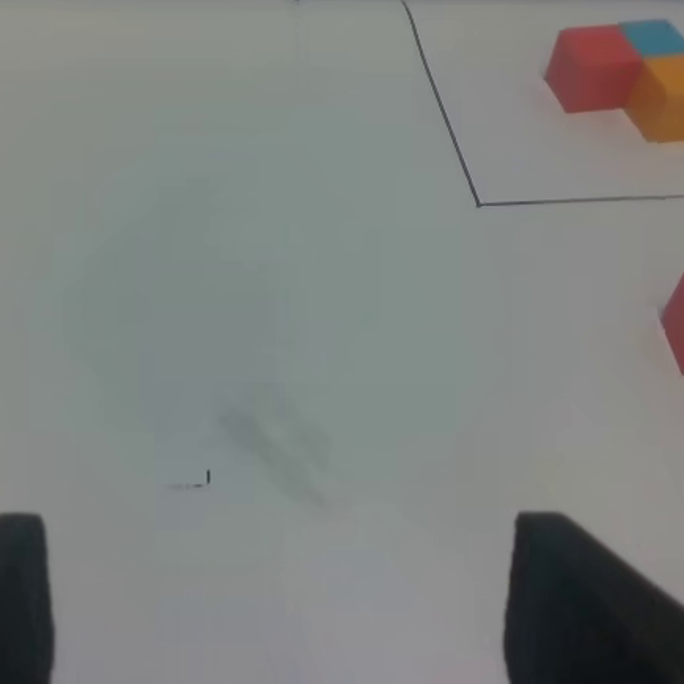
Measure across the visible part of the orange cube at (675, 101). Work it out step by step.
Real size ≈ 5.4 cm
Edge pixels: (675, 55), (675, 140)
Size in the image = 140 - 55 = 85 px
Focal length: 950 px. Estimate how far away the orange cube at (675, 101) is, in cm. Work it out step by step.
Distance = focal length * real size / size in the image = 950 * 5.4 / 85 = 60.4 cm
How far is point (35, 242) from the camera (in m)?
0.538
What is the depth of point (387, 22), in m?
0.704
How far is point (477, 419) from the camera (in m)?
0.464
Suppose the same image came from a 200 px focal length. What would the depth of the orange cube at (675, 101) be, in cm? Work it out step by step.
Distance = focal length * real size / size in the image = 200 * 5.4 / 85 = 12.7 cm
